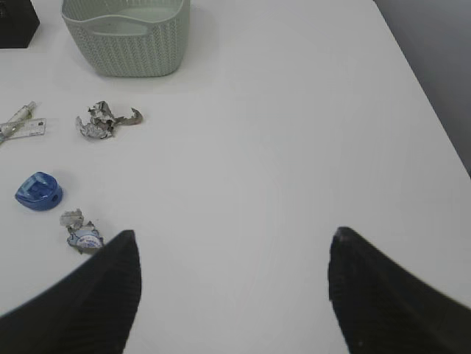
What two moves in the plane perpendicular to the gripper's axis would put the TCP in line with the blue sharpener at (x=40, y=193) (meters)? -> The gripper should go 0.193 m left and 0.109 m down.
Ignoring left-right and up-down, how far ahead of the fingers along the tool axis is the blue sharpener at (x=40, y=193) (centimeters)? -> About 23.1 cm, forward only.
